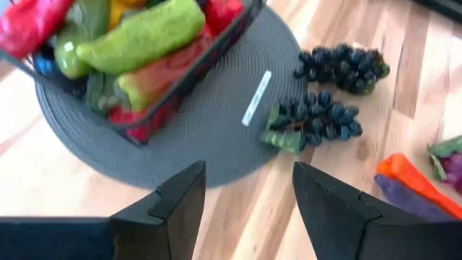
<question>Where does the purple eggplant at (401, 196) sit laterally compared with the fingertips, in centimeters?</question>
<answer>Right: 20.3 centimeters.</answer>
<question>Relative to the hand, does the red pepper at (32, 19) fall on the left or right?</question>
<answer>Left.</answer>
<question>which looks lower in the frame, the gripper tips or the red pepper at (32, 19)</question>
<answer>The gripper tips.</answer>
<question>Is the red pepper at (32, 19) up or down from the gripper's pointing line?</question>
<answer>Up.</answer>
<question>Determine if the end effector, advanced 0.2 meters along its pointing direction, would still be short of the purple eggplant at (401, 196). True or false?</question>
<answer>False.</answer>
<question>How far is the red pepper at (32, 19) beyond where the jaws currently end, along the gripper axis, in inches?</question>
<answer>5.7 inches.</answer>
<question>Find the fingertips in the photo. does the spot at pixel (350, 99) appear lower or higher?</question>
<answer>Higher.</answer>
